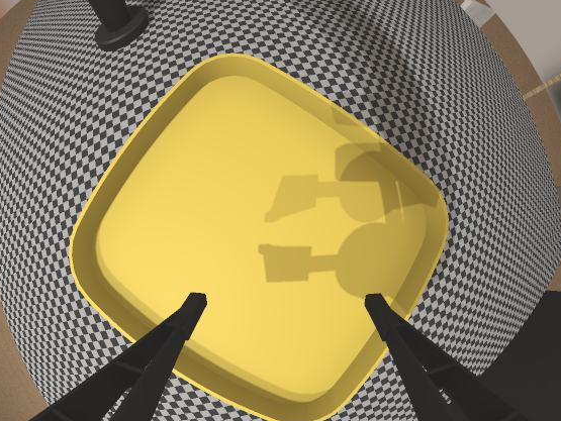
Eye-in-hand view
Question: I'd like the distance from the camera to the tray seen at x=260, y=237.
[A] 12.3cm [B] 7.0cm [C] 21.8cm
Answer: C

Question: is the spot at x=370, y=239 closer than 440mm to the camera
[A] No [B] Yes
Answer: B

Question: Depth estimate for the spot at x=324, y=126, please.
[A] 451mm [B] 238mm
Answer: B

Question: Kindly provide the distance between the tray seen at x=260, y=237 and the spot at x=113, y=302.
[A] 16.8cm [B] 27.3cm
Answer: A

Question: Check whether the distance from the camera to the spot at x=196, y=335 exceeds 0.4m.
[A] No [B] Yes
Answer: A

